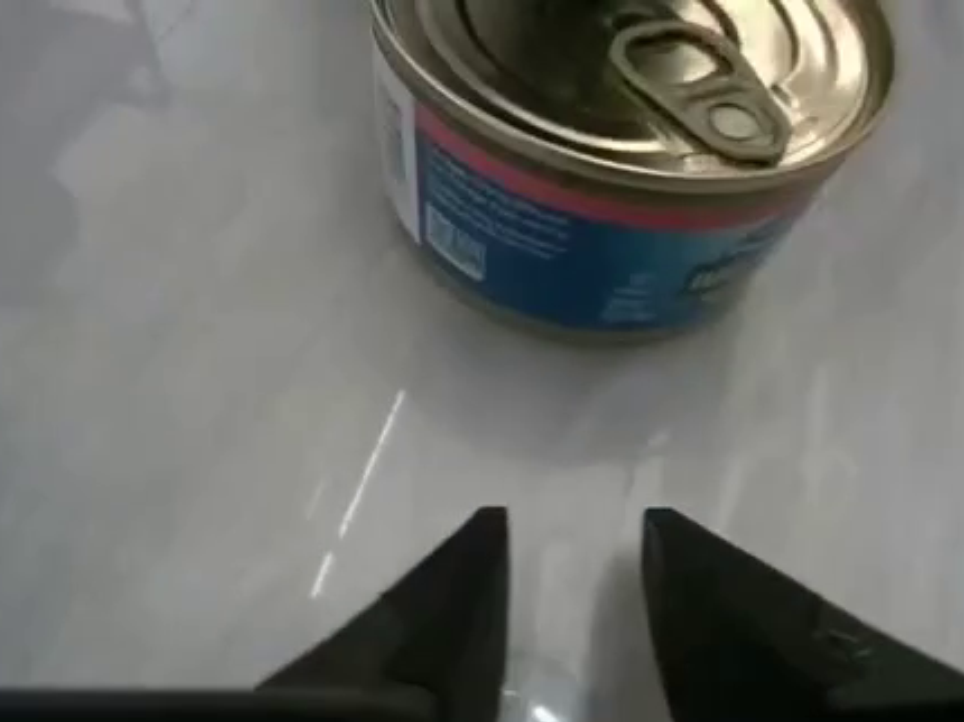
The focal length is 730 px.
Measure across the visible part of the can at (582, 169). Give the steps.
Real span ≈ 6.9 cm
Edge pixels: (384, 169), (835, 169)
Span in pixels = 835 − 384 = 451 px
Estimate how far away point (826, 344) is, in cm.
14.1
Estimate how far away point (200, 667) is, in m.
0.10
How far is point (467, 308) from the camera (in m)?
0.13
